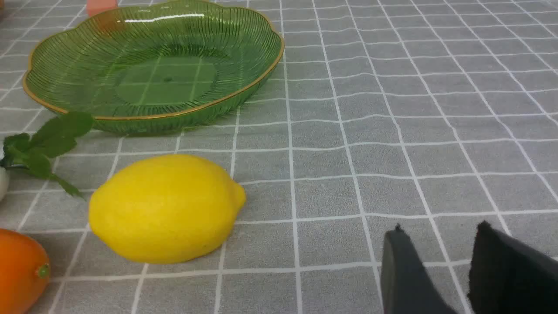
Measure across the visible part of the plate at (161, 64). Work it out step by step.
Actual size ≈ 22.8 cm
Edges: (23, 87), (283, 51)
Size in pixels = √((283 - 23)² + (87 - 51)²) = 262 px
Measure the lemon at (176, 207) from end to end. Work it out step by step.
Actual size ≈ 8.9 cm
Edges: (90, 222), (245, 196)
Size in pixels = √((245 - 90)² + (222 - 196)²) = 157 px
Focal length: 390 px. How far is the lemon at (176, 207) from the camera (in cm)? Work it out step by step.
Distance = focal length × actual size / size in pixels = 390 × 8.9 / 157 = 22.1 cm
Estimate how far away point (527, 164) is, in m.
0.309
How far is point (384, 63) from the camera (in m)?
0.434
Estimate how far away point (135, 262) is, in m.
0.251
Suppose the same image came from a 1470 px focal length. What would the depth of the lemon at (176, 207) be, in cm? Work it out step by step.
Distance = focal length × actual size / size in pixels = 1470 × 8.9 / 157 = 83.3 cm
